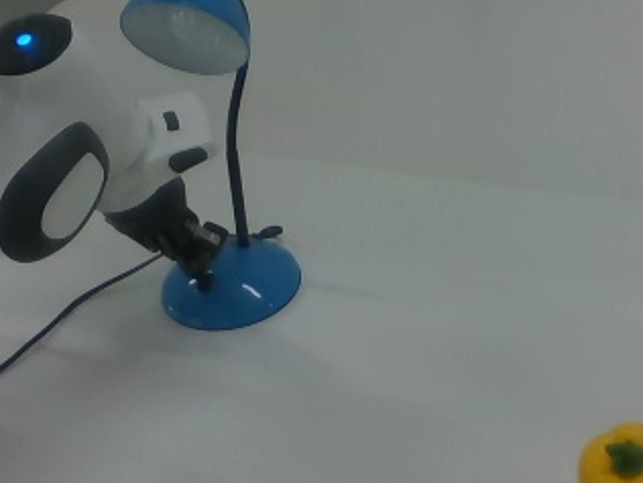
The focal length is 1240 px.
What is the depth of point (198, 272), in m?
1.18
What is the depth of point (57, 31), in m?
0.91
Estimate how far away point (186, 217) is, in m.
1.08
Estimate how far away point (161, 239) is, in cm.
110.2
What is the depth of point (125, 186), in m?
1.00
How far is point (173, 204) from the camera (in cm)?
106.4
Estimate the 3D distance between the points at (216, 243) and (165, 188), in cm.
8.0
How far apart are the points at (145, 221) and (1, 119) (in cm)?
19.4
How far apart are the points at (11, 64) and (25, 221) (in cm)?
11.3
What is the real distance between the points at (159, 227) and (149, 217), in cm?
1.9
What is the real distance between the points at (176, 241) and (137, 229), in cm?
6.2
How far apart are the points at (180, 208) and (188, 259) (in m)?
0.09
